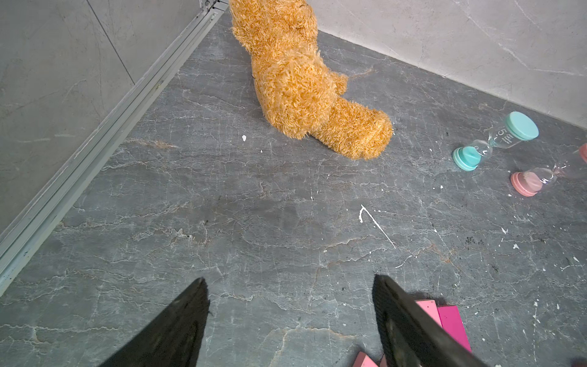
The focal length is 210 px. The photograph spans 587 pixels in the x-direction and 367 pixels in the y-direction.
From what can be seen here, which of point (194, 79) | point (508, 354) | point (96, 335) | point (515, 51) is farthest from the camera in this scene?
point (515, 51)

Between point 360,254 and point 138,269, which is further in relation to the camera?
point 360,254

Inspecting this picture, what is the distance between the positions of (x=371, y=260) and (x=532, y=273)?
24.8 centimetres

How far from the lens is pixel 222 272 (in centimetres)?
23.7

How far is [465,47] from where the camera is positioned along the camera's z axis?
43.6 centimetres

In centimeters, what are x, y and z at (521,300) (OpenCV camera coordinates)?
(31.0, 15.9, 27.8)

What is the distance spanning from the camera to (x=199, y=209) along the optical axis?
262 millimetres

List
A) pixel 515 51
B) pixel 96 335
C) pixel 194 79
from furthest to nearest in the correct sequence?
1. pixel 515 51
2. pixel 194 79
3. pixel 96 335

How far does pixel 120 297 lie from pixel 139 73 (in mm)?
365

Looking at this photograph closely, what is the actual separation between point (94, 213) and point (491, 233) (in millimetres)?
550

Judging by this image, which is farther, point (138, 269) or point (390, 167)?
point (390, 167)

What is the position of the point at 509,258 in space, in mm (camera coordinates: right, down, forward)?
(320, 114, 302)

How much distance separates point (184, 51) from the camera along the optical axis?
386mm

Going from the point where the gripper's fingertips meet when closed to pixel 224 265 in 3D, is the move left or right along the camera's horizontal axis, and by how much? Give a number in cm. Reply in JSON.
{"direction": "left", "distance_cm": 8.0}

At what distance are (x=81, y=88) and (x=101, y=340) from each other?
31.0 cm

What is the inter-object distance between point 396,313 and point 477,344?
0.292m

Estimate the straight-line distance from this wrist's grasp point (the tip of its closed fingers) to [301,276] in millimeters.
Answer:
165

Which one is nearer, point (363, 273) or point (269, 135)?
point (363, 273)

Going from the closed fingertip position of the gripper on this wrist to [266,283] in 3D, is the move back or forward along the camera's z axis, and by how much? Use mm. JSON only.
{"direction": "forward", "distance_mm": 144}

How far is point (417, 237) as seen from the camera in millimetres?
293

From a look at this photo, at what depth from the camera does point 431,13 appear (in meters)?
0.408

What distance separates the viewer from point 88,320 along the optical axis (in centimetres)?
20.2

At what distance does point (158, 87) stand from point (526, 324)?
61.6cm

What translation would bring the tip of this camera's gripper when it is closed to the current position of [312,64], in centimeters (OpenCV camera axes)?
(1.6, -13.4, 7.0)

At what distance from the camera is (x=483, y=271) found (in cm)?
28.7

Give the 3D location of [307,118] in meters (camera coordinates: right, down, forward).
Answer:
(0.013, -0.047, 0.181)

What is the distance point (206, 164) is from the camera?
0.952 feet
